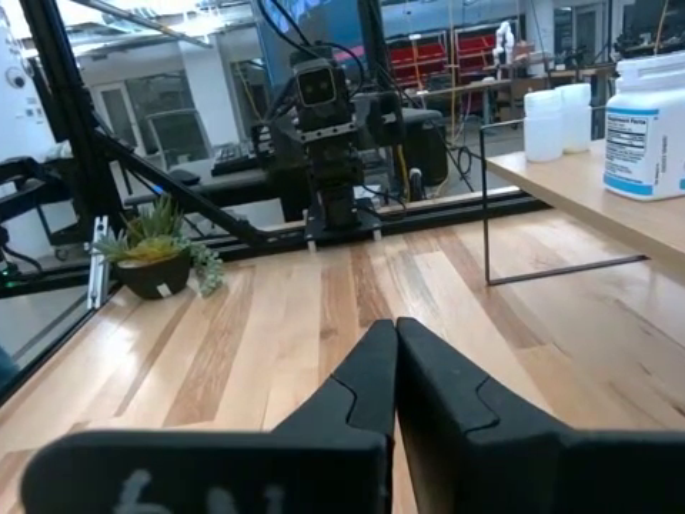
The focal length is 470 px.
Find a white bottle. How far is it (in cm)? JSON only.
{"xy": [654, 113], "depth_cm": 27.4}
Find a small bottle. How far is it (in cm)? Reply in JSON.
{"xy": [578, 92], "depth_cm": 43.4}
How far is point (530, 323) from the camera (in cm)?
45.2
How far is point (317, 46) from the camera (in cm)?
60.1
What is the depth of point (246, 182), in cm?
110.9
